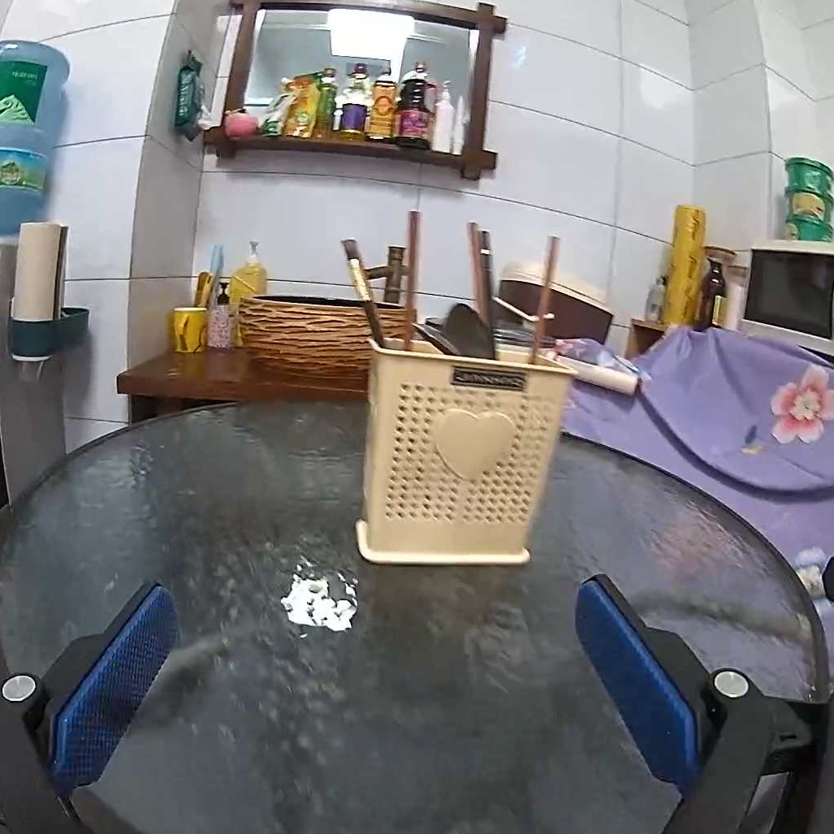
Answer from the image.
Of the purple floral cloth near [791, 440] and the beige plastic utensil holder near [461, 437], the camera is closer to the beige plastic utensil holder.
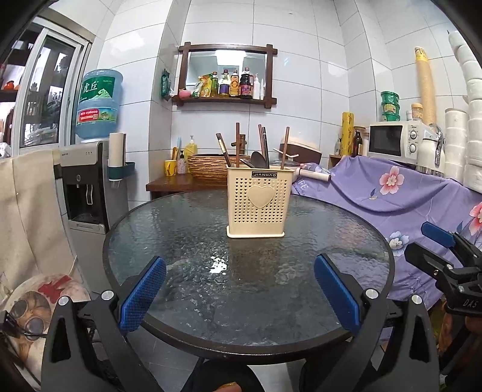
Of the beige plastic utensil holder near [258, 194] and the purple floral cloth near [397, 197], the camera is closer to the beige plastic utensil holder.
